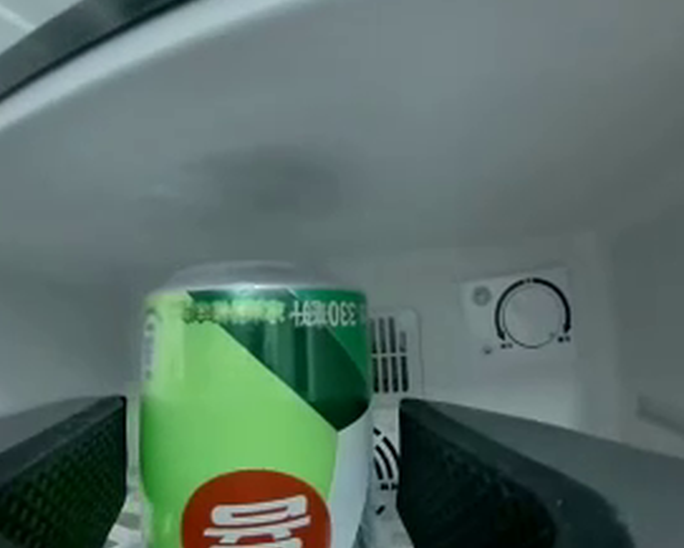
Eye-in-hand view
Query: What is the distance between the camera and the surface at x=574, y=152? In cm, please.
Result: 11.3
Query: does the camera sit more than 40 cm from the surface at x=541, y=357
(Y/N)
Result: N
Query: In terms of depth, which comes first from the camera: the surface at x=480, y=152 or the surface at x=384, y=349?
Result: surface at x=480, y=152
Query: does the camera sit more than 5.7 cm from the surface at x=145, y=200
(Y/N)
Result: Y
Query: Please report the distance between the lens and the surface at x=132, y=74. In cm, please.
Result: 5.8
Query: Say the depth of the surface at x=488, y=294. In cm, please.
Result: 23.6
